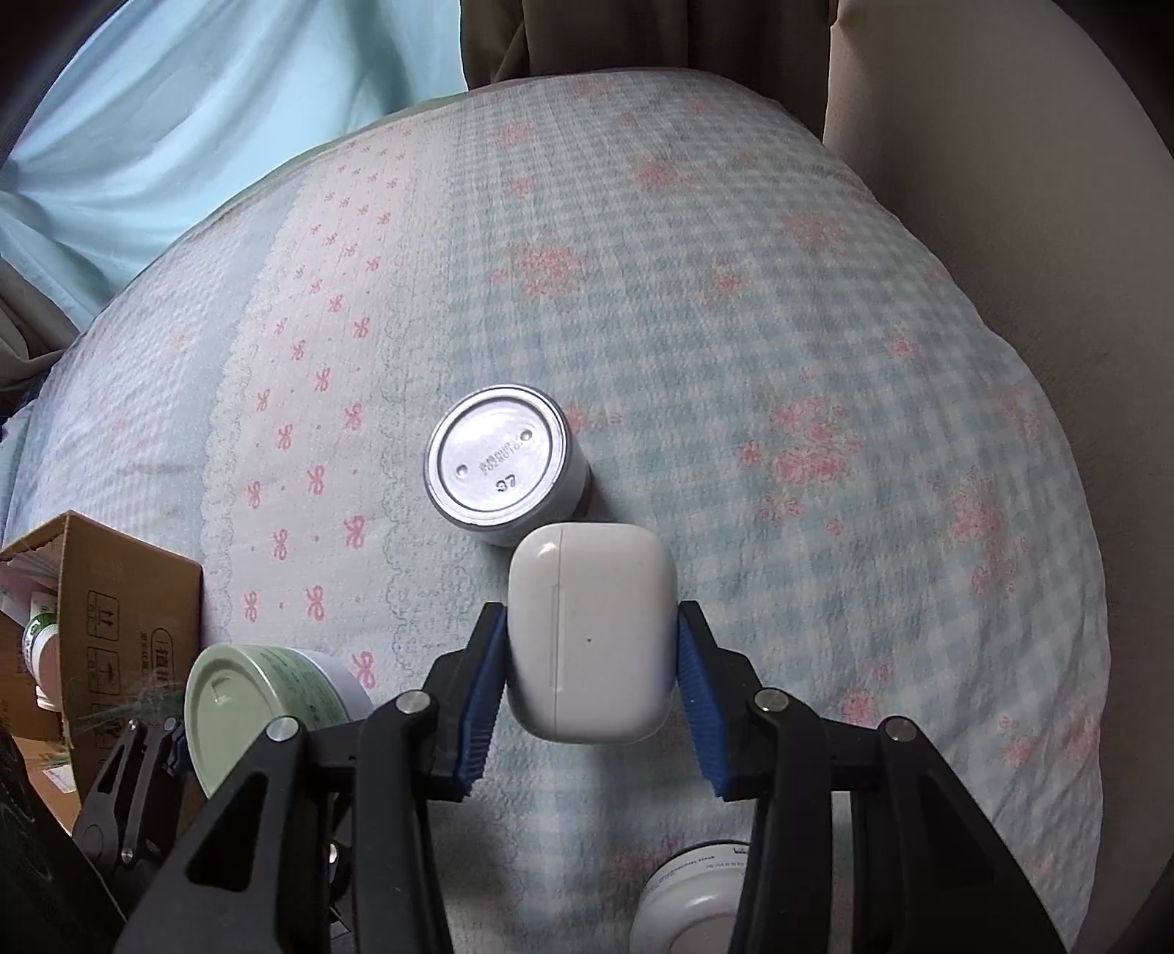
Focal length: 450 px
Input: For this image, determine the depth of the small silver-topped can. (in cm) No need to be exact.
Output: 14 centimetres
Input: Any idea how wide the white earbud case is (cm)? No need to be exact.
Output: 4 centimetres
Input: nearer the camera? the white earbud case or the flowered bedcover
Output: the white earbud case
